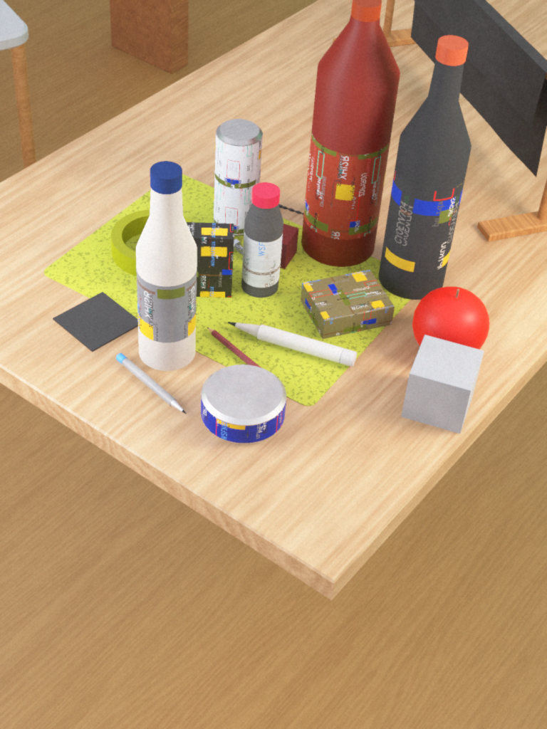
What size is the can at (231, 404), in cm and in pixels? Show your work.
True span ≈ 8.3 cm
Endpoints: (201, 404), (285, 404)
Span in the image = 285 - 201 = 84 px
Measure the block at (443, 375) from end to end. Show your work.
True span ≈ 8.6 cm
Endpoints: (430, 424), (452, 343)
Span in the image = √((452 - 430)² + (424 - 343)²) = 84 px
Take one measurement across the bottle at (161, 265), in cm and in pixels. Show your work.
True span ≈ 5.8 cm
Endpoints: (137, 265), (196, 265)
Span in the image = 196 - 137 = 59 px
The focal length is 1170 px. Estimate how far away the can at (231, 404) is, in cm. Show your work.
Depth = focal length · true span / span in the image = 1170 · 8.3 / 84 = 115.6 cm
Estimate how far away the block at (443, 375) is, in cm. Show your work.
Depth = focal length · true span / span in the image = 1170 · 8.6 / 84 = 119.8 cm
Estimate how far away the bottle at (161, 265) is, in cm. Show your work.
Depth = focal length · true span / span in the image = 1170 · 5.8 / 59 = 115.0 cm
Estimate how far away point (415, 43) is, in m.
1.772
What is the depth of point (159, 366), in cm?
122.4
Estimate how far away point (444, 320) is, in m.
1.215
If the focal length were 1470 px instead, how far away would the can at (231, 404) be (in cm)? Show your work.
Depth = focal length · true span / span in the image = 1470 · 8.3 / 84 = 145.3 cm
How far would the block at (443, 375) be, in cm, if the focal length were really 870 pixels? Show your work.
Depth = focal length · true span / span in the image = 870 · 8.6 / 84 = 89.1 cm
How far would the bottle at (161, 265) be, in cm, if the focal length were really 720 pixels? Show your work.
Depth = focal length · true span / span in the image = 720 · 5.8 / 59 = 70.8 cm
